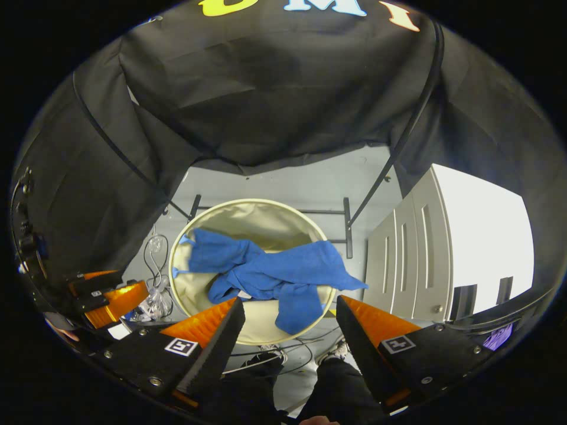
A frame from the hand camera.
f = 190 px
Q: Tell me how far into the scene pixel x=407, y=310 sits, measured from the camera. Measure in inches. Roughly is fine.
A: 13 in, roughly.
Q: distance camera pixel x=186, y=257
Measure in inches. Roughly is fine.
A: The depth is 17 in.
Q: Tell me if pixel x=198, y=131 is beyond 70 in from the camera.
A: no
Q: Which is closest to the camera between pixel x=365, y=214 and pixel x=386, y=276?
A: Pixel x=386, y=276 is closer to the camera.
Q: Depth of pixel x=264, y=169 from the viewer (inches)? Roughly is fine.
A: It's about 41 in away.
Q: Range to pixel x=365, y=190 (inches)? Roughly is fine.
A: Somewhere near 39 in.
